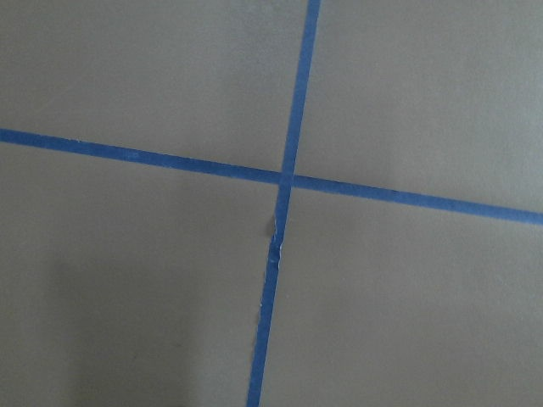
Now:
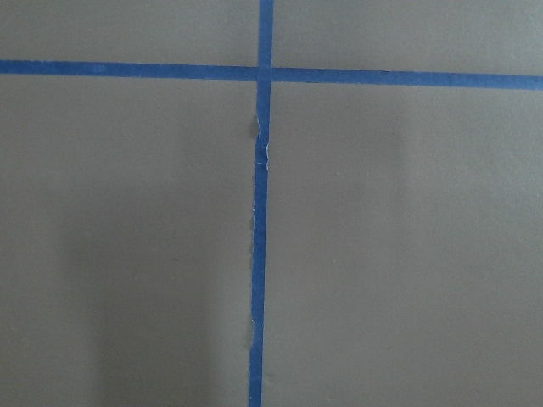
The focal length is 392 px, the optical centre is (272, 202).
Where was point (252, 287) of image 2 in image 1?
[250, 381]
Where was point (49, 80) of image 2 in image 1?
[82, 159]
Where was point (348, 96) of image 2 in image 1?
[360, 208]
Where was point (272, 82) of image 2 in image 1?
[293, 188]
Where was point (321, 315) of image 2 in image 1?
out of view
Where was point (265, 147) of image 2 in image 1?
[278, 247]
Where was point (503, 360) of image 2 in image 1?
out of view
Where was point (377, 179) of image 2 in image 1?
[379, 288]
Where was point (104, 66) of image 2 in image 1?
[138, 153]
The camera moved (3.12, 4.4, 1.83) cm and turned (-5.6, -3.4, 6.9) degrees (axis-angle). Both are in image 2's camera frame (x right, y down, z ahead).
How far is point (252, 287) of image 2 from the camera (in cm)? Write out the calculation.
Same point in image 1: (250, 381)
Lens distortion: small
Corrected for the turn = (250, 381) rotated by (5.6, 3.4, -6.9) degrees = (292, 337)
Parallax in y = 337 − 287 = 50 px
Pixels from centre = 337 − 202 = 135 px
Depth = (focal length × move down − pixels from centre × move ahead) / parallax = (392 × 4.4 − 135 × 1.83) / 50 = (1724.8 − 247.05) / 50 = 1477.75 / 50 = 29.6 cm
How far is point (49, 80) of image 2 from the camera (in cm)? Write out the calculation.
Same point in image 1: (82, 159)
Lens distortion: small
Corrected for the turn = (82, 159) rotated by (5.6, 3.4, -6.9) degrees = (102, 143)
Parallax in y = 143 − 80 = 63 px
Pixels from centre = 143 − 202 = -59 px
Depth = (focal length × move down − pixels from centre × move ahead) / parallax = (392 × 4.4 − (-59) × 1.83) / 63 = (1724.8 − (-107.97)) / 63 = 1832.77 / 63 = 29.1 cm
